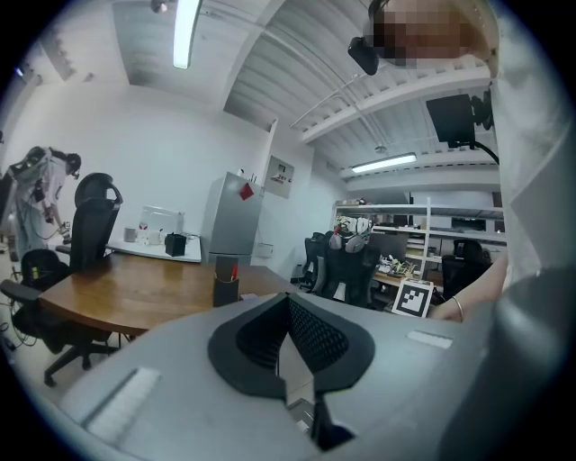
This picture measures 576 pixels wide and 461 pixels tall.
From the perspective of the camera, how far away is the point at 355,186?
11.497 ft

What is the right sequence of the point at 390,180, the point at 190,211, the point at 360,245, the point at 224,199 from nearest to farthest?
the point at 360,245 → the point at 224,199 → the point at 190,211 → the point at 390,180

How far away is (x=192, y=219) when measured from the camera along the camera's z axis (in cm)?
159.6

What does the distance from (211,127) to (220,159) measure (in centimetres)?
54.5

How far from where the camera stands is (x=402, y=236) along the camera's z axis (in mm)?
1733

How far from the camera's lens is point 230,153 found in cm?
181.4

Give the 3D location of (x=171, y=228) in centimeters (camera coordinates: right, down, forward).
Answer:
(-90.2, 0.1, 86.5)

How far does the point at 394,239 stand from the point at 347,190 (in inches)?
88.37

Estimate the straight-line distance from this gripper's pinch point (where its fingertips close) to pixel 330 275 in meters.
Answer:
1.312

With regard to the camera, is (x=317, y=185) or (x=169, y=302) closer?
(x=169, y=302)

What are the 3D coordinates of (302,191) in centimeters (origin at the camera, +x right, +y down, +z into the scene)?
(27.8, -68.0, 244.5)

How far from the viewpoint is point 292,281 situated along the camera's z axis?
2.501 meters

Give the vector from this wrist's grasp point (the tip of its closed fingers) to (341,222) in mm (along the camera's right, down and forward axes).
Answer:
(428, -96, 946)

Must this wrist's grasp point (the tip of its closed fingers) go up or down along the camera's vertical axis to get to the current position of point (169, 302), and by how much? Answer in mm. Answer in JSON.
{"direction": "down", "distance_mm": 184}

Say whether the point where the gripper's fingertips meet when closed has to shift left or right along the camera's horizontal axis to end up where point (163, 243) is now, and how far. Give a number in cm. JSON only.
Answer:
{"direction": "left", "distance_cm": 90.8}

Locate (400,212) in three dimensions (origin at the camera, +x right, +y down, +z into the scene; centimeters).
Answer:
(234.4, -31.7, 235.6)

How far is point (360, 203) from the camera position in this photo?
2.783 metres

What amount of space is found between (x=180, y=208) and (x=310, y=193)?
232.5cm

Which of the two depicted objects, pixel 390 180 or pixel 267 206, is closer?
pixel 267 206

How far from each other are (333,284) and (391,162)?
7.246 ft

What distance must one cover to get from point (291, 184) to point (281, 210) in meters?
0.497

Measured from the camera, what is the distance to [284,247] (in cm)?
232.1

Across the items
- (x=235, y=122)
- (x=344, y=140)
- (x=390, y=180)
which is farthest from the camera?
(x=390, y=180)

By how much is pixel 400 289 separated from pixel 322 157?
336.7cm

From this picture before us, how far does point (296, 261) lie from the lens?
2537mm

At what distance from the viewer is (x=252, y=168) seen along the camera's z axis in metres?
2.042
